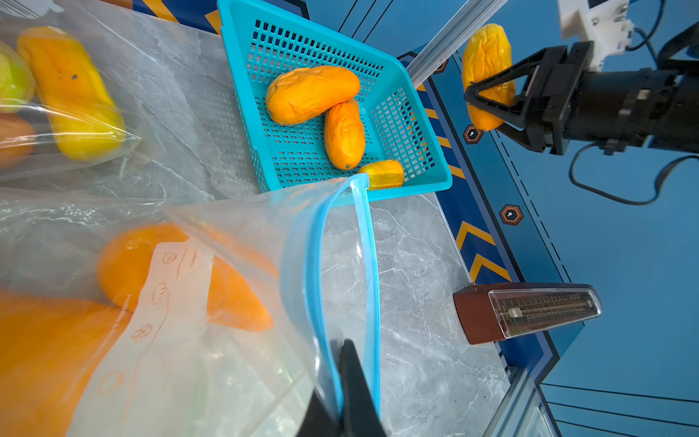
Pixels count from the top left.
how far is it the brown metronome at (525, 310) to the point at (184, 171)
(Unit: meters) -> 0.559m
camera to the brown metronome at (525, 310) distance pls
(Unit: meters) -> 0.424m
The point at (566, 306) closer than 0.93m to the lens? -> Yep
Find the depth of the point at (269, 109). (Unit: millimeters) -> 356mm
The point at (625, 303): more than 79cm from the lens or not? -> Nope
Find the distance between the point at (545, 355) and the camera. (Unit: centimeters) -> 53.6cm
